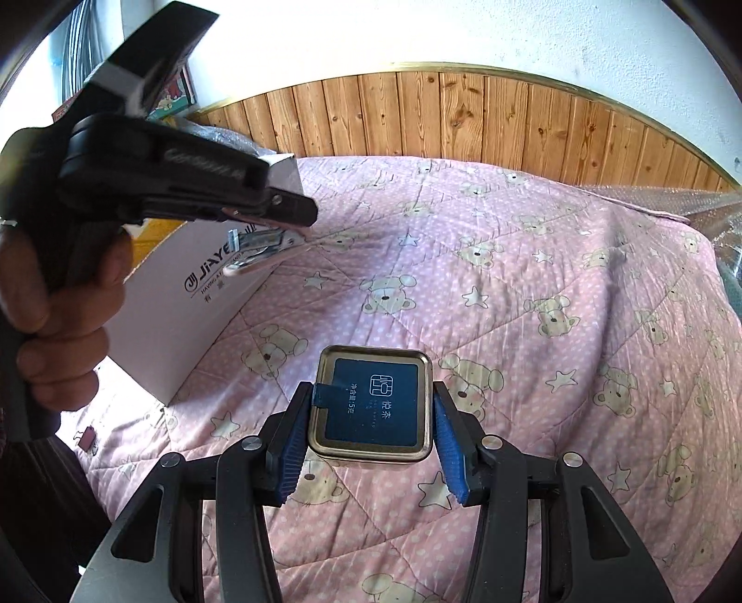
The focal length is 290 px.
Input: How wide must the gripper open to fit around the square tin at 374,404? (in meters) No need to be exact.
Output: About 0.05 m across.
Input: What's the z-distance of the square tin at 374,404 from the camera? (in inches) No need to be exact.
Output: 4 in.
